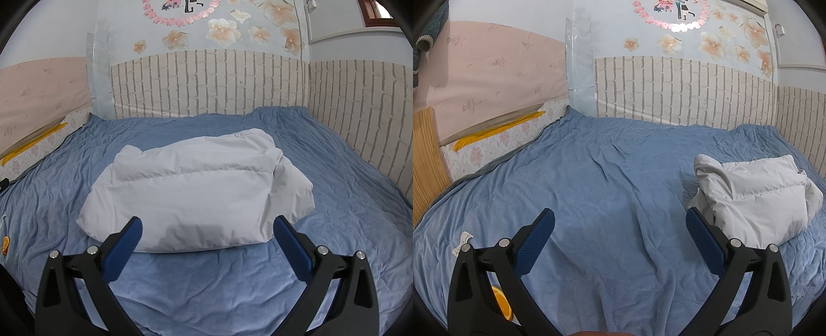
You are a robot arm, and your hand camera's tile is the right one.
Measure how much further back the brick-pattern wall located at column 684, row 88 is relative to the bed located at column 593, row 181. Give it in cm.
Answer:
Approximately 61.6 cm
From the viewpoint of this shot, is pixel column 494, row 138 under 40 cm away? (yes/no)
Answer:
No
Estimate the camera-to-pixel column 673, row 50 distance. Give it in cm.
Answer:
Approximately 105.3 cm
